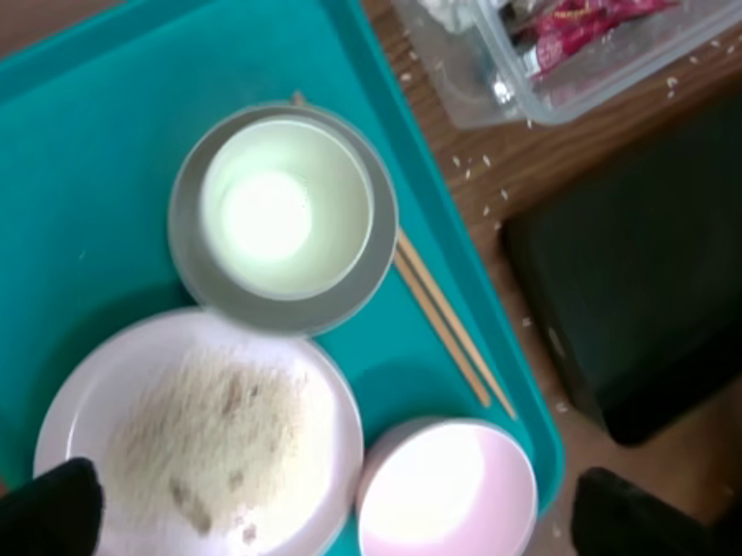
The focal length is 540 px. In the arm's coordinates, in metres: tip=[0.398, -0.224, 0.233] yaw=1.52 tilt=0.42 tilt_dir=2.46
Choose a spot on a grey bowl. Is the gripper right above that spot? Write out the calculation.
Grey bowl: pixel (302, 315)
Going straight down, the gripper lands at: (243, 321)
Offset right in the image ≈ 0.031 m
Offset up in the image ≈ 0.001 m
Image right, in the arm's axes = (cos(yaw), sin(yaw)) = (cos(1.52), sin(1.52)) = (0.051, 0.999)
Image up, in the arm's axes = (-sin(yaw), cos(yaw)) = (-0.999, 0.051)
Move = offset right × image right + offset up × image up = 0.031 × (0.051, 0.999) + 0.001 × (-0.999, 0.051) = (0.001, 0.031) m
New position = tip + move = (0.398, -0.224) + (0.001, 0.031) = (0.399, -0.193) m
Distance to move = √(0.001² + 0.031²) = 0.031 m
Lined up (within 0.02 m)? 0.031 ≥ 0.02, so no
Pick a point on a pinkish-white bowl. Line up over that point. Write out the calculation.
Pinkish-white bowl: pixel (446, 500)
Going straight down, the gripper lands at: (243, 321)
Offset right in the image ≈ 0.141 m
Offset up in the image ≈ -0.139 m
Image right, in the arm's axes = (cos(yaw), sin(yaw)) = (cos(1.52), sin(1.52)) = (0.051, 0.999)
Image up, in the arm's axes = (-sin(yaw), cos(yaw)) = (-0.999, 0.051)
Move = offset right × image right + offset up × image up = 0.141 × (0.051, 0.999) + (-0.139) × (-0.999, 0.051) = (0.146, 0.134) m
New position = tip + move = (0.398, -0.224) + (0.146, 0.134) = (0.544, -0.090) m
Distance to move = √(0.146² + 0.134²) = 0.198 m
Lined up to begin with (within 0.02 m)? 0.198 ≥ 0.02, so no
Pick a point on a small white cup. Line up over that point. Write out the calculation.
Small white cup: pixel (302, 170)
Going straight down, the gripper lands at: (243, 321)
Offset right in the image ≈ 0.023 m
Offset up in the image ≈ 0.073 m
Image right, in the arm's axes = (cos(yaw), sin(yaw)) = (cos(1.52), sin(1.52)) = (0.051, 0.999)
Image up, in the arm's axes = (-sin(yaw), cos(yaw)) = (-0.999, 0.051)
Move = offset right × image right + offset up × image up = 0.023 × (0.051, 0.999) + 0.073 × (-0.999, 0.051) = (-0.072, 0.027) m
New position = tip + move = (0.398, -0.224) + (-0.072, 0.027) = (0.326, -0.197) m
Distance to move = √((-0.072)² + 0.027²) = 0.077 m
Lined up to begin with (within 0.02 m)? 0.077 ≥ 0.02, so no
